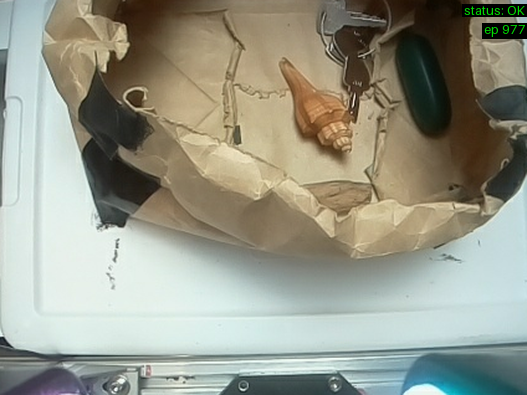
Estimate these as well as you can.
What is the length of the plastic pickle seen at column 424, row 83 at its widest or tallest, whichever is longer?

79 millimetres.

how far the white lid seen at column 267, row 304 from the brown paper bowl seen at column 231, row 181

134 millimetres.

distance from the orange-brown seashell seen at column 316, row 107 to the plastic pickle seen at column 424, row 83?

79 millimetres.

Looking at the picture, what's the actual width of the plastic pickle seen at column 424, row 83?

29 millimetres.

